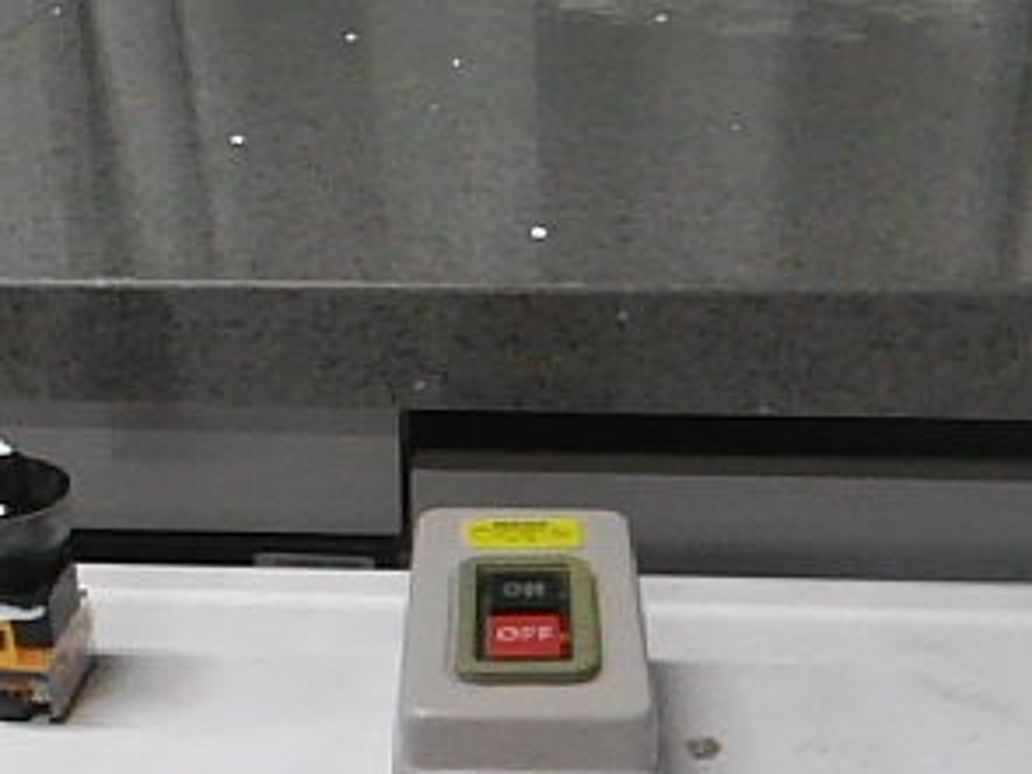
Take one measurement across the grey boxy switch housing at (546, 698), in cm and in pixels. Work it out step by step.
Actual size ≈ 5.5 cm
Edge pixels: (400, 698), (652, 698)
Size in pixels = 652 − 400 = 252 px
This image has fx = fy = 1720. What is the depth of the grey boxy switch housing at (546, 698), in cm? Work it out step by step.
Distance from the camera = focal length × actual size ÷ size in pixels = 1720 × 5.5 ÷ 252 = 37.5 cm
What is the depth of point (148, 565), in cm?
54.4
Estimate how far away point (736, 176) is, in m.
0.58
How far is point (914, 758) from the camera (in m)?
0.44
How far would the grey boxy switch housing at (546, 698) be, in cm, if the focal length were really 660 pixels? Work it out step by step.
Distance from the camera = focal length × actual size ÷ size in pixels = 660 × 5.5 ÷ 252 = 14.4 cm
